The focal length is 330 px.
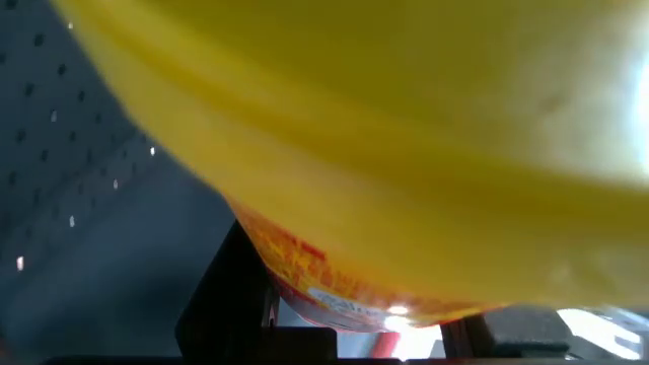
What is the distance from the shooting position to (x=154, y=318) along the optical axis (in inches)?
10.76

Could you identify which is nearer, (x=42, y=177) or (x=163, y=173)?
(x=42, y=177)

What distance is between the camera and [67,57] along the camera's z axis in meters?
0.222

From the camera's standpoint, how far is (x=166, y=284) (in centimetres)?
28.8

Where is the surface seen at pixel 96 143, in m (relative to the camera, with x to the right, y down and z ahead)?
(-0.184, -0.036, 0.270)

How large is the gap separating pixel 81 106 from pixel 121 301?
15.7 cm

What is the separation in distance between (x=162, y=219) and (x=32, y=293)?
10.9 cm

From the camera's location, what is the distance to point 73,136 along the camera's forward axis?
0.827 ft

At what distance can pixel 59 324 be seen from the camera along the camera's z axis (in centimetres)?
25.8

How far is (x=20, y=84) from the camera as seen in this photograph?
20.5 centimetres

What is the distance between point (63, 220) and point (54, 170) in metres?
0.047

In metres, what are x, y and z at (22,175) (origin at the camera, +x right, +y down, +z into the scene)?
(-0.207, -0.008, 0.229)

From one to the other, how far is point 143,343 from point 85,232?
11.2 centimetres

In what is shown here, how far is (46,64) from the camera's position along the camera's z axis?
0.697ft

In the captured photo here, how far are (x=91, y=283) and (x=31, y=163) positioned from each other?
0.108 metres

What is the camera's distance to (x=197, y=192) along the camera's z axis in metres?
0.337

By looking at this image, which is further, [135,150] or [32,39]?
[135,150]

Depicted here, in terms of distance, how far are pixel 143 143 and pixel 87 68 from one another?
0.295 ft

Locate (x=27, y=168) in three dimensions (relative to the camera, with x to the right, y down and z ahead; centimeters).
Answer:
(-20.5, -1.3, 23.0)

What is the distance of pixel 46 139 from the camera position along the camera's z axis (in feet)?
0.764
